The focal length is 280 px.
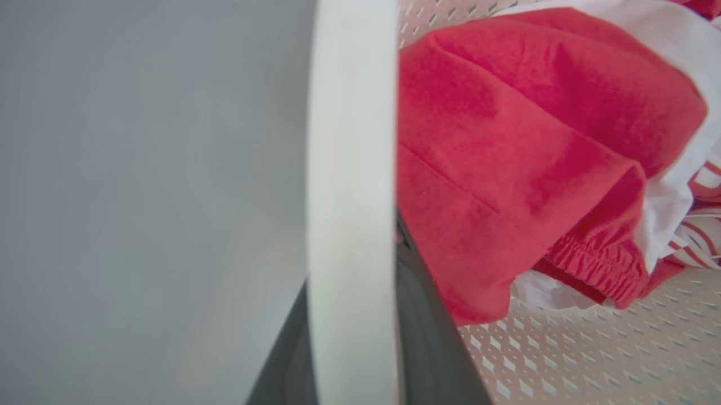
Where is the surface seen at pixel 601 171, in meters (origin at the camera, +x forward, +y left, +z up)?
(0.102, -0.092, 0.008)

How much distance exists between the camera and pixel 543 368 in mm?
136

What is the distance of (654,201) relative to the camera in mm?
131

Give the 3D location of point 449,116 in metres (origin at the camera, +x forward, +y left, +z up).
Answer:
(0.112, -0.036, 0.031)

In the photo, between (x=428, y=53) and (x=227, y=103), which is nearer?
(x=428, y=53)

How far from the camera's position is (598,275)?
12.2 centimetres

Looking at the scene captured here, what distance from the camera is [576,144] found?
10.7cm

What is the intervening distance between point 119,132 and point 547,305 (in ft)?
1.045

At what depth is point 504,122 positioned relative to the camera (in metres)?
0.107

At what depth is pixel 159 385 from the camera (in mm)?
216

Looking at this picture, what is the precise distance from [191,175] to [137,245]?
0.234 feet

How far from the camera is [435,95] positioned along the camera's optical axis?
114 mm

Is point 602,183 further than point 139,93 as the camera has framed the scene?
No

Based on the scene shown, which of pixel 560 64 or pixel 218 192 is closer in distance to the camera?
pixel 560 64

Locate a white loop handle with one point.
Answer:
(348,140)

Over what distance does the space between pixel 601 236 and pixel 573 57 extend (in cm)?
7.6

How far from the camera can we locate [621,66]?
0.333ft

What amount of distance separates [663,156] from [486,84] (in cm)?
8.7
